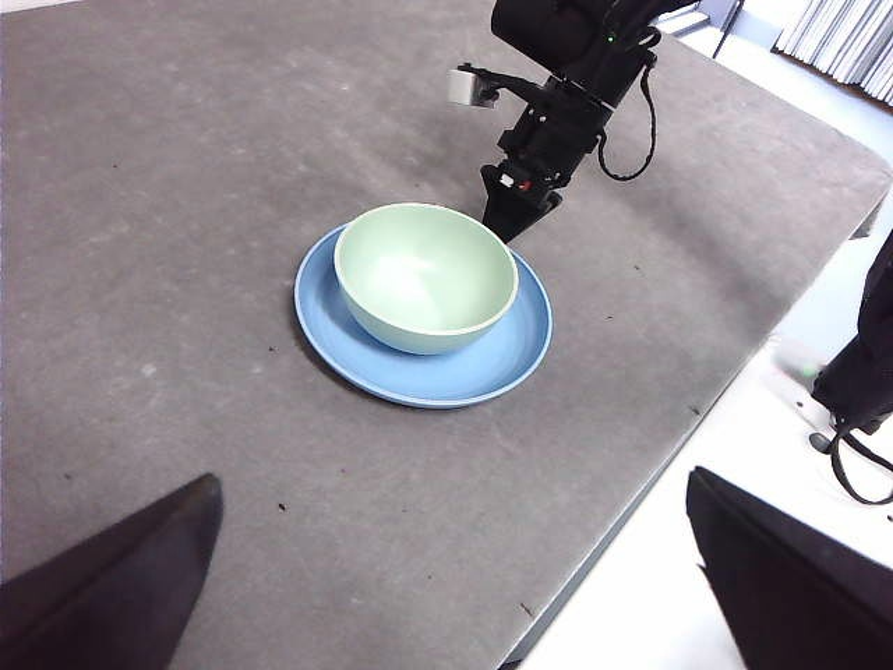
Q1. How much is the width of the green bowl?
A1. about 13.1 centimeters

